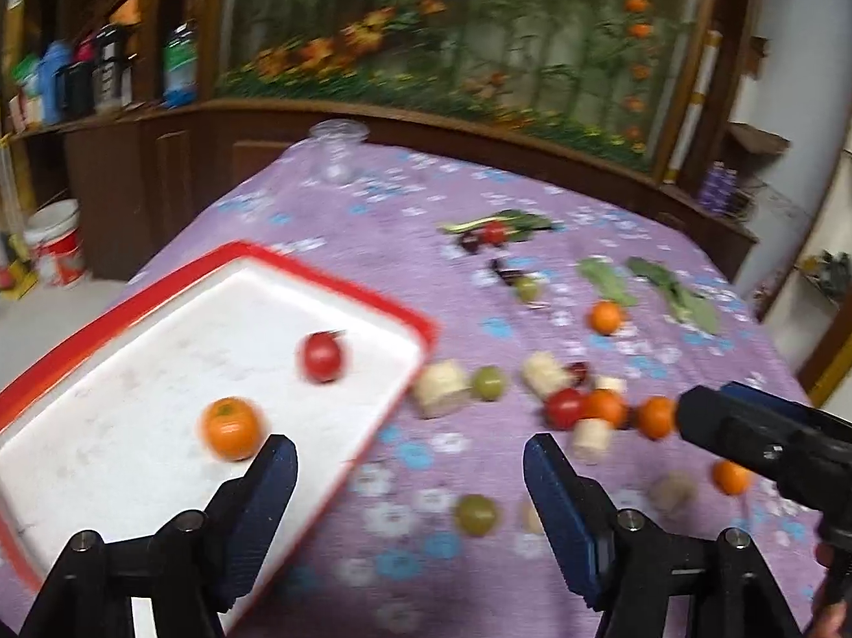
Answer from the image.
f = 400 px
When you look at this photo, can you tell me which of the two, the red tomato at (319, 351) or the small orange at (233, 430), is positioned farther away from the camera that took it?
The red tomato.
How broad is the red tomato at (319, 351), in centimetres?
2.8 centimetres.
